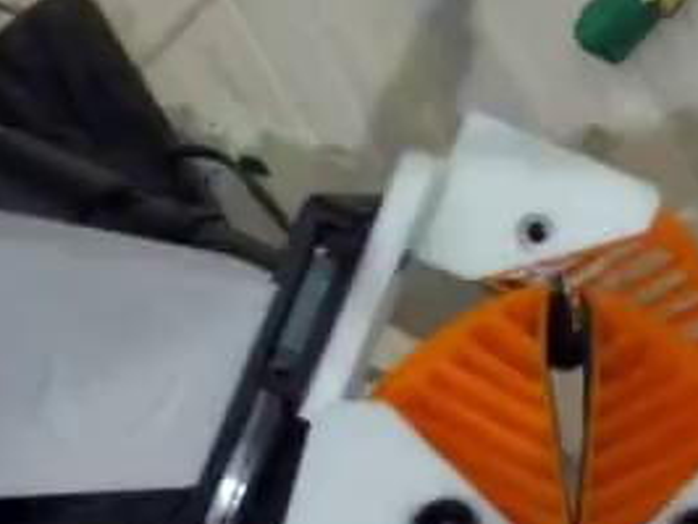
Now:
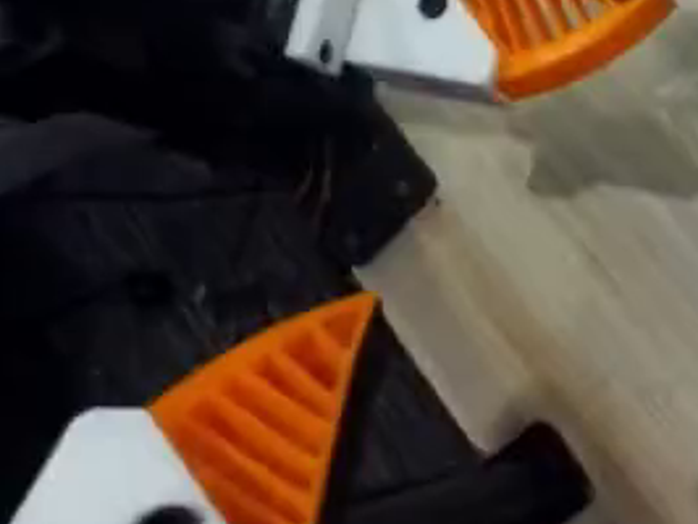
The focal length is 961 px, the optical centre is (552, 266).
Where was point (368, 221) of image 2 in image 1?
hidden
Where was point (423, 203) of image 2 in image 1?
hidden
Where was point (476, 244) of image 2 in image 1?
hidden
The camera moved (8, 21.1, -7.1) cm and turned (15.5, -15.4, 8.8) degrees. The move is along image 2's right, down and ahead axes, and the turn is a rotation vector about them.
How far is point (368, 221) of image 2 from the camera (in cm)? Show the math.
Same point in image 1: hidden, so can't triangulate
Depth by eye ≈ 50.6 cm
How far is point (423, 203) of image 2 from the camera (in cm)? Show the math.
Same point in image 1: hidden, so can't triangulate
Depth by eye ≈ 49.9 cm
